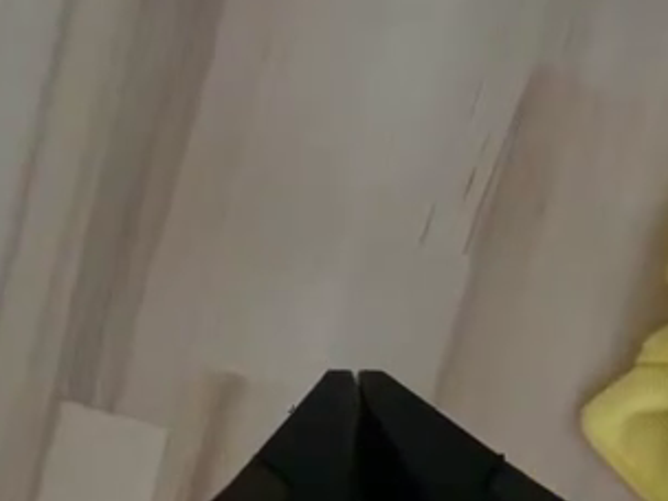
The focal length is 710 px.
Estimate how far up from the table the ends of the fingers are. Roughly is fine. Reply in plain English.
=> The drop is 16 centimetres.
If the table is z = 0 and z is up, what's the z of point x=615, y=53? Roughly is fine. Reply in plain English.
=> It's 0 centimetres up.
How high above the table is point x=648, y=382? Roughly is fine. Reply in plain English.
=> It's 2 centimetres up.
